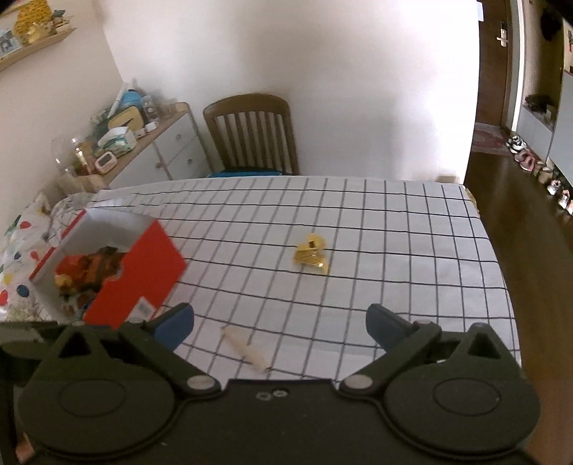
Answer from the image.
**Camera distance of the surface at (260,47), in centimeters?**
82.0 cm

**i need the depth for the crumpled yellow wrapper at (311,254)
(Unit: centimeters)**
34.8 cm

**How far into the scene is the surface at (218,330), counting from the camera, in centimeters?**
32.8 cm

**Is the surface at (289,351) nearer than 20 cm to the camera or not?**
no

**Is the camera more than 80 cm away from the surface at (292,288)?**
no

